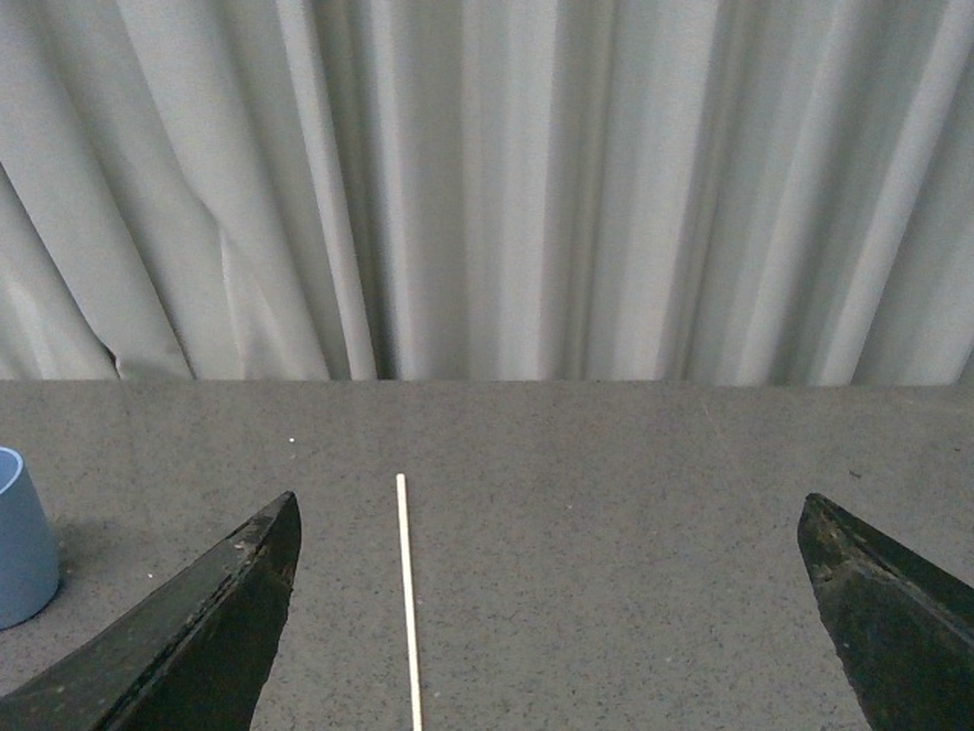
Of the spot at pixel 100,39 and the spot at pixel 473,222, the spot at pixel 100,39 is higher.
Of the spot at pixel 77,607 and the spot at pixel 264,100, the spot at pixel 77,607 is lower.
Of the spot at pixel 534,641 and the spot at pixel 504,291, the spot at pixel 504,291 is higher.
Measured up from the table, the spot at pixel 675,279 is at 12 cm.
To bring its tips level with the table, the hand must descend 28 cm.
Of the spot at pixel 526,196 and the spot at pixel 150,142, the spot at pixel 526,196 is lower.
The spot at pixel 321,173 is 23 cm above the table.
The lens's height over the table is 35 cm.
